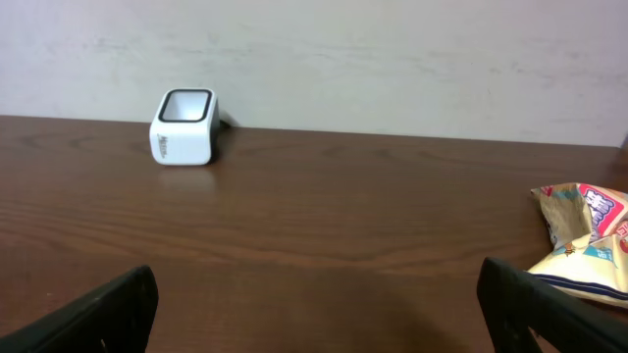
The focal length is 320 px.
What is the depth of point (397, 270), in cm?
32.3
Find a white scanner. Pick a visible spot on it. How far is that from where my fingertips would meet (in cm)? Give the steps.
Where the fingertips would meet: at (310, 292), depth ~ 9.5 cm
White scanner: at (183, 127), depth ~ 45.9 cm
Forward = object depth - fingertip depth = 45.9 - 9.5 = 36.4 cm
Right of the fingertips ~ -18.3 cm
Down from the fingertips ~ -10.3 cm
Straight-line distance = sqrt(forward**2 + right**2 + down**2) = sqrt(36.4**2 + (-18.3)**2 + (-10.3)**2) = 42.0 cm
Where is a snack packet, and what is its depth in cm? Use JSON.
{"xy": [587, 240], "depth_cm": 27.7}
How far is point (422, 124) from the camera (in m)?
0.604
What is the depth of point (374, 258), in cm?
33.6
